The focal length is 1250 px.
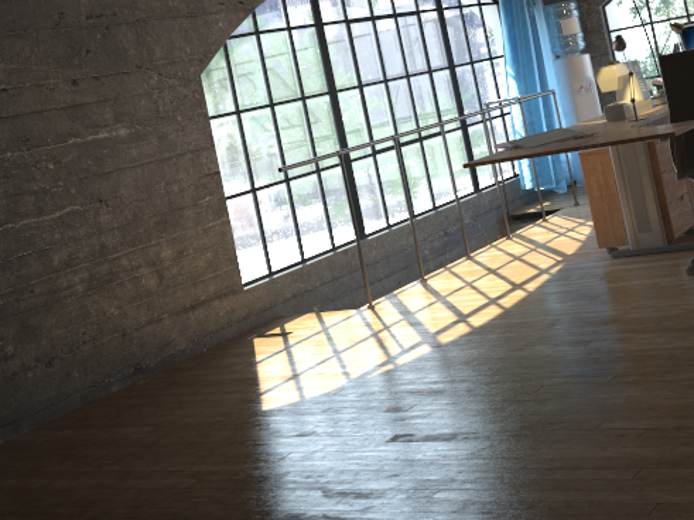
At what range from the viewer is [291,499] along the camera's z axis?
388 cm

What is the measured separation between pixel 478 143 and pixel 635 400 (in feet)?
105

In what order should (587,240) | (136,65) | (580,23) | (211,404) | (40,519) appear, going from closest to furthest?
(40,519)
(211,404)
(136,65)
(587,240)
(580,23)

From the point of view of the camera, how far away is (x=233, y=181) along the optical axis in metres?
37.4

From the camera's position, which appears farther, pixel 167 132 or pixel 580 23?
pixel 580 23

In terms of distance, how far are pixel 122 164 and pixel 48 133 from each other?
469 mm

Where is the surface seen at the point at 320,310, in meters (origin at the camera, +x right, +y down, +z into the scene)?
(-0.15, 0.28, 7.32)

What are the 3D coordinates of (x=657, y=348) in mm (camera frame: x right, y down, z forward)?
(1136, 318, 4633)

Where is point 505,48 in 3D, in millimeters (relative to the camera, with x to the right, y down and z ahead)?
(1207, -1597, 9375)

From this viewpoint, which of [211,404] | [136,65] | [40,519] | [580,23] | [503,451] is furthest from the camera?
[580,23]

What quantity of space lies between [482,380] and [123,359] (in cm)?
203

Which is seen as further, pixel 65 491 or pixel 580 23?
pixel 580 23

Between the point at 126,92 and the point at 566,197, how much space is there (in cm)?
430

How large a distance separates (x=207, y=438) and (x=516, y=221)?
16.3ft

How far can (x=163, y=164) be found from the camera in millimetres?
6353

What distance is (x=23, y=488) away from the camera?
15.3 feet

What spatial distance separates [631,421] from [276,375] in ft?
6.78

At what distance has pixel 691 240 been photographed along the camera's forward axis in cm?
658

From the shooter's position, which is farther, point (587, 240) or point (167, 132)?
point (587, 240)

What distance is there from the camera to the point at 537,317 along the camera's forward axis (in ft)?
18.3

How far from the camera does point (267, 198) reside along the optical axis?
37.2 m

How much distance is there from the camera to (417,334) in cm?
578

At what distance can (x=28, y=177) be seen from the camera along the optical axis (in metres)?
5.65
